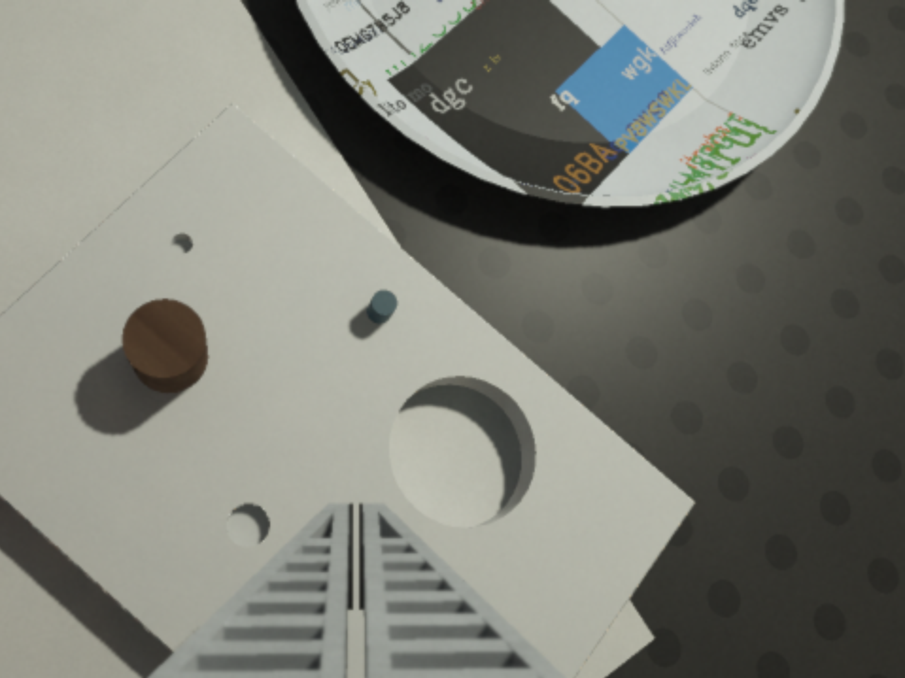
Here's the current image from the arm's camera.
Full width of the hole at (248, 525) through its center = 0.4 inches
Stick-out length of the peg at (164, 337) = 0.7 inches
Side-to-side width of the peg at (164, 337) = 0.6 inches
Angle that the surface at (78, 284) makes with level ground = 0 degrees
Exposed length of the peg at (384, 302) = 0.3 inches
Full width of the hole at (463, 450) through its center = 1.4 inches
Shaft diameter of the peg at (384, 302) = 0.2 inches
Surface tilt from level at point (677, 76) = 0 degrees
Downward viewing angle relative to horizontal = 69 degrees
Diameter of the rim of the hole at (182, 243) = 0.2 inches
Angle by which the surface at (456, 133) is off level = 24 degrees
